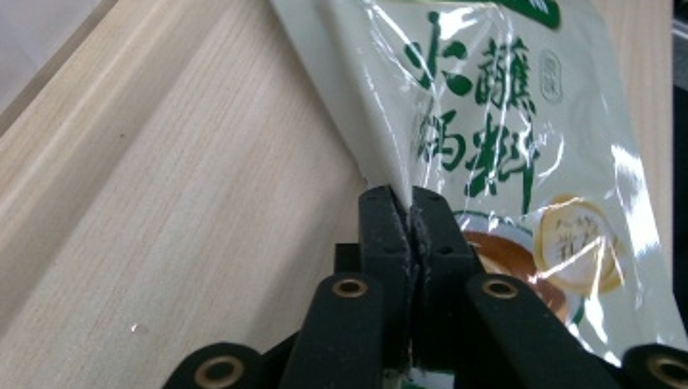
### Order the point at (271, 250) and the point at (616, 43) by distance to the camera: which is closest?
point at (271, 250)

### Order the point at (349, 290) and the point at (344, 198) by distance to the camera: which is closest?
point at (349, 290)

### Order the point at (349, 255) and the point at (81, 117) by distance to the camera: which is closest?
point at (349, 255)

